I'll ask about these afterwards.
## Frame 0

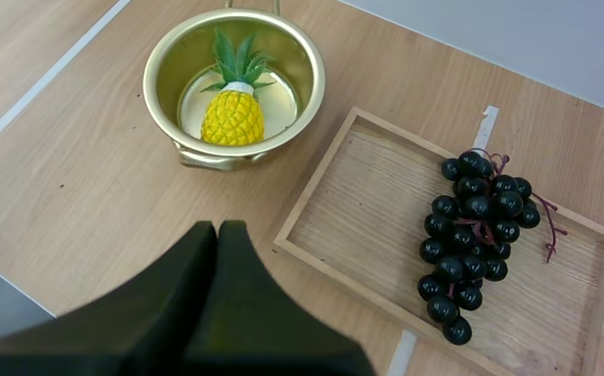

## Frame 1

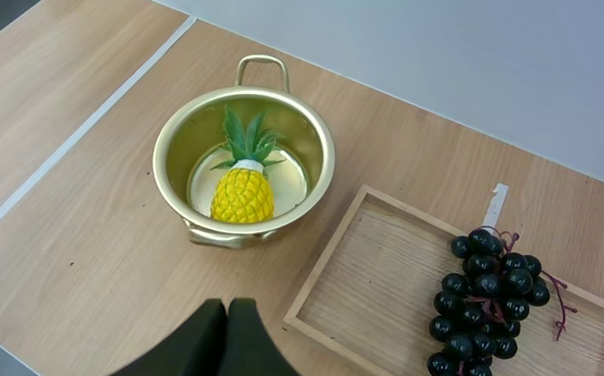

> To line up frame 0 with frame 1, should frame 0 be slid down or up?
Down.
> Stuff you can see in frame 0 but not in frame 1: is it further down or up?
Down.
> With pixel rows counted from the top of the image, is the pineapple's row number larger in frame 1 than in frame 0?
Yes.
